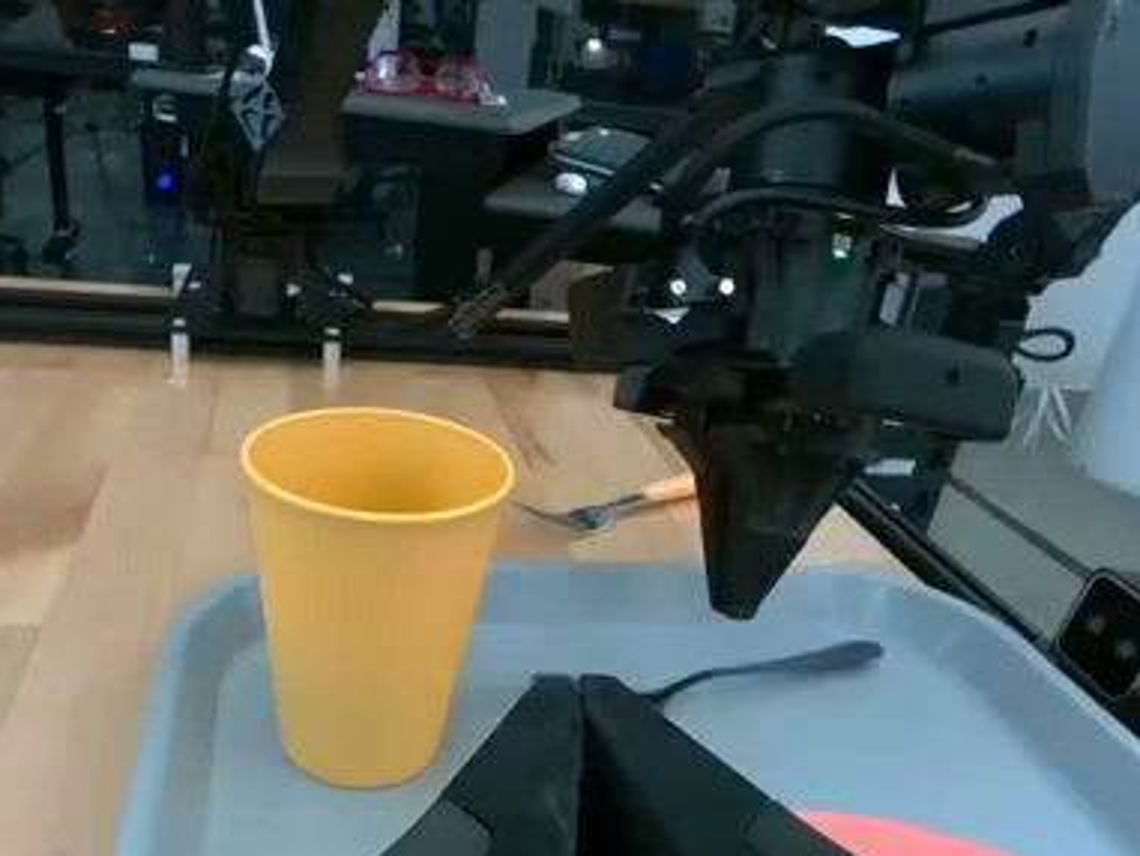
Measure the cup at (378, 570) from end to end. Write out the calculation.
Real span ~ 12.4 cm
Opposite edges: (378, 411), (378, 785)
Span in pixels = 785 - 411 = 374 px
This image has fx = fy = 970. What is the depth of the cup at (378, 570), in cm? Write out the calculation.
Distance from the camera = focal length * real span / span in pixels = 970 * 12.4 / 374 = 32.2 cm
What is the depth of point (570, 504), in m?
0.55
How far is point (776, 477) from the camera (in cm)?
35.1
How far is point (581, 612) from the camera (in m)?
0.42
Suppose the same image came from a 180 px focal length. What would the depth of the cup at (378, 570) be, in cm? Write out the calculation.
Distance from the camera = focal length * real span / span in pixels = 180 * 12.4 / 374 = 6.0 cm
